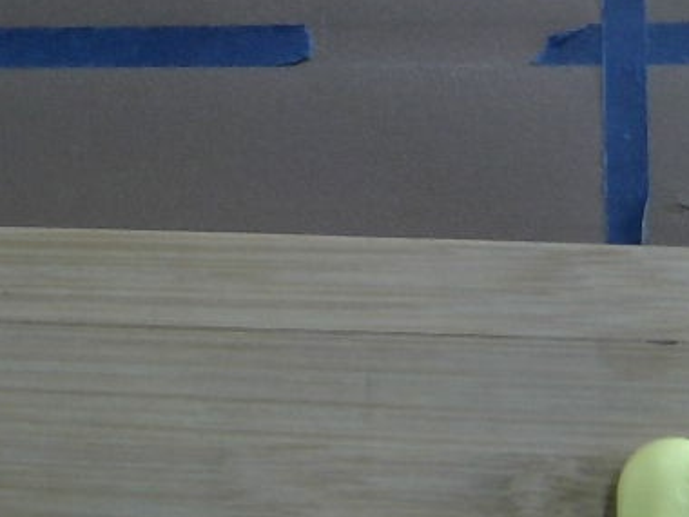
Depth estimate for the point at [367, 445], please. Measure in cm. 17.0 cm.
Distance of the point at [350, 477] from the lens (cm)? 17.0 cm.
If you stretched a string from the point at [622, 245] straight to the point at [80, 354], how long would it be (cm)? 11.4 cm.
What's the distance from my viewpoint to the point at [80, 354] (cm)? 17.2 cm.
Give me the range from the camera to the point at [274, 176]. Measure in cm. 19.0 cm.
Can you estimate how far the point at [367, 445] is from the point at [274, 176] (cm)? 6.3 cm.
